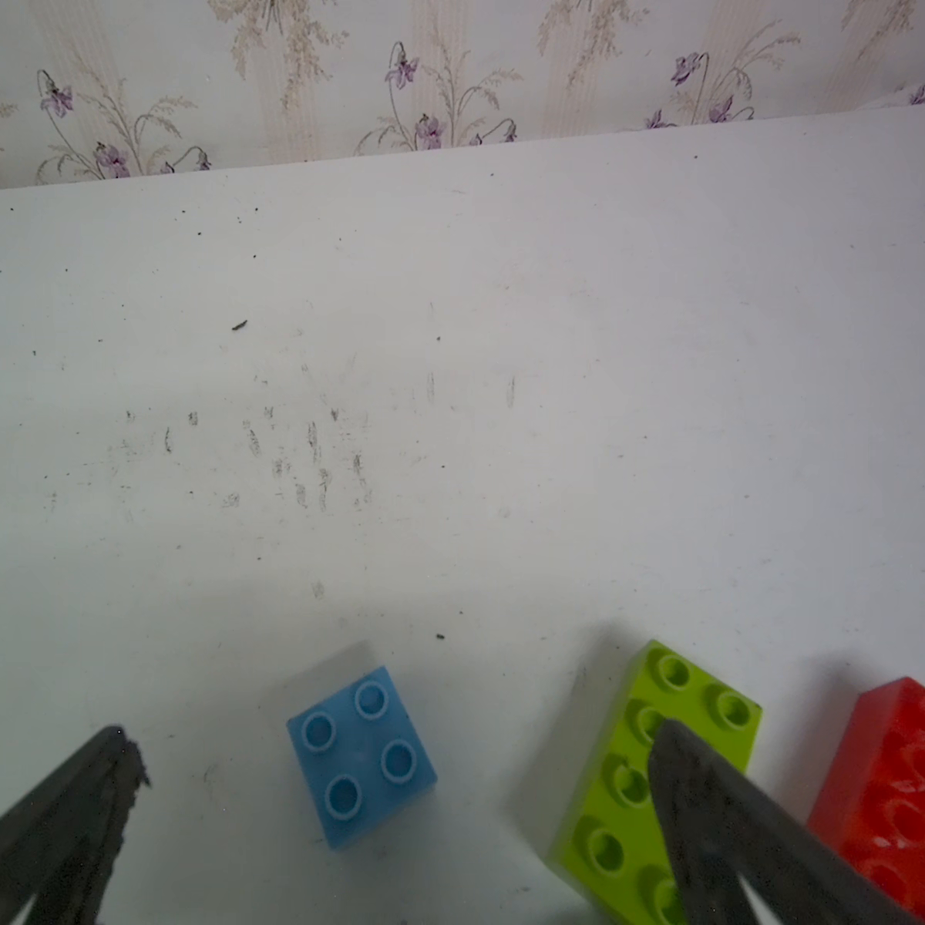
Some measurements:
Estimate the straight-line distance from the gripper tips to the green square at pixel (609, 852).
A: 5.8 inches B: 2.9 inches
B: 2.9 inches
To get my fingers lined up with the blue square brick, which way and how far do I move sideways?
Left 0.4 inches
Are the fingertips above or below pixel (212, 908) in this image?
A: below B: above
B: above
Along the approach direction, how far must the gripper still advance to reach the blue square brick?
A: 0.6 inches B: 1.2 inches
B: 1.2 inches
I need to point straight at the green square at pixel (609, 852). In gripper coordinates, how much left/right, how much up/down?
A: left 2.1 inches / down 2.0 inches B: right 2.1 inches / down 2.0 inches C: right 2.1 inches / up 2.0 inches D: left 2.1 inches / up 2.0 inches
B: right 2.1 inches / down 2.0 inches
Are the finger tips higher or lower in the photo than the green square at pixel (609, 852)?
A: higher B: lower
A: higher
